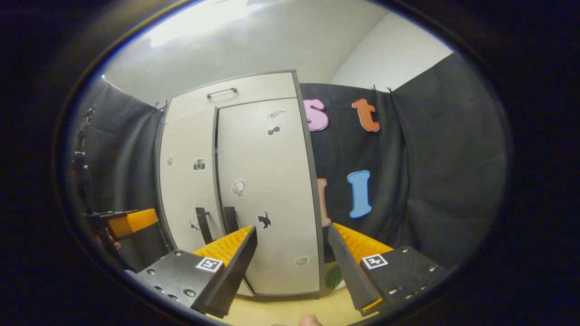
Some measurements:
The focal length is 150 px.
how far is it the spot at x=275, y=267 to the spot at x=405, y=127
[a] 2451 mm
[b] 745 mm
[c] 1108 mm
[d] 1648 mm
[c] 1108 mm

what depth is the spot at x=187, y=78 at
[a] 1210 mm
[b] 557 mm
[c] 5713 mm
[d] 2629 mm
[a] 1210 mm

what is distance of the spot at x=275, y=267 to the camera
[a] 345 mm
[b] 172 mm
[a] 345 mm

Quick check: how far is the spot at x=255, y=64 from the spot at x=306, y=200?
[a] 967 mm
[b] 1861 mm
[b] 1861 mm

How far is the spot at x=306, y=200 from me, looking through this camera?
[a] 531 mm
[b] 377 mm
[c] 268 mm
[b] 377 mm

